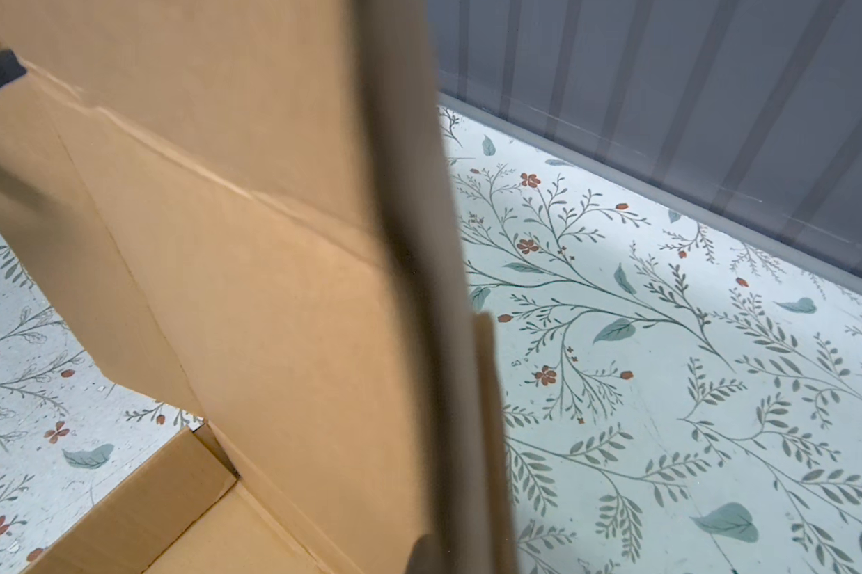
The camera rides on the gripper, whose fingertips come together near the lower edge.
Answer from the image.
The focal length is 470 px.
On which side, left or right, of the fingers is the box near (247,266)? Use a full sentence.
For alignment with the box near (247,266), the direction of travel is left.
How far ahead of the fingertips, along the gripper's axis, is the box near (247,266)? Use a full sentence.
Measured along the approach axis, the fingertips are short of the box near (247,266) by 2.5cm.
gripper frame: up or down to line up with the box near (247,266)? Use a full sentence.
In the end effector's frame, pointing straight at the box near (247,266) requires the gripper to move up.
